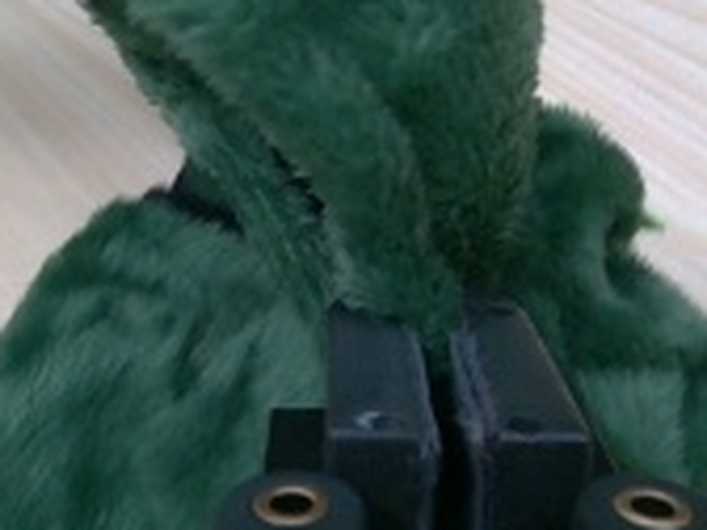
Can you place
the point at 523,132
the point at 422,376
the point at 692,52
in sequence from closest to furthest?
the point at 422,376
the point at 523,132
the point at 692,52

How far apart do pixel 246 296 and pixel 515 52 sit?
48 mm

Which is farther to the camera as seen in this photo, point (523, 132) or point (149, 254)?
point (149, 254)

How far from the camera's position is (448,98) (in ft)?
0.30

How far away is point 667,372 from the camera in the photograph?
0.390 feet

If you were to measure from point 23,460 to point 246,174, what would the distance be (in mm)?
47

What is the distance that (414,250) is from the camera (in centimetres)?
9.4

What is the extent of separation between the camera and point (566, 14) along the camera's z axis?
0.29 m

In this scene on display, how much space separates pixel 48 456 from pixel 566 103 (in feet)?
0.64

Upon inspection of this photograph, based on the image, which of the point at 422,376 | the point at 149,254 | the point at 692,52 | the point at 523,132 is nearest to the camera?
the point at 422,376

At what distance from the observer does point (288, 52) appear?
0.285 feet

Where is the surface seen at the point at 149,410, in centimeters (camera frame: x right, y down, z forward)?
(-2.6, 1.8, 11.5)

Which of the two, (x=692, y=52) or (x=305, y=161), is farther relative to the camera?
(x=692, y=52)

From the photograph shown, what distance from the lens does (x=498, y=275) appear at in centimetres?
11.3

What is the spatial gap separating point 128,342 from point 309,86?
2.00 inches

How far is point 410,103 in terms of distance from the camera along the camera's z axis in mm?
92

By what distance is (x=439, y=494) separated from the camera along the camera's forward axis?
0.08 metres

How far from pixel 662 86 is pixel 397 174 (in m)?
0.20

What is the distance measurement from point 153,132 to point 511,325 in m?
0.20

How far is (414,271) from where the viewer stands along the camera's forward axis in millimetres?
95

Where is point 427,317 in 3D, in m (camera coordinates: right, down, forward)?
(0.008, 0.005, 0.096)

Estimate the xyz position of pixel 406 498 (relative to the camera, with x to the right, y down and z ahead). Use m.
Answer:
(0.004, 0.019, 0.074)

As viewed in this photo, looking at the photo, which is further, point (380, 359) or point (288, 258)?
point (288, 258)
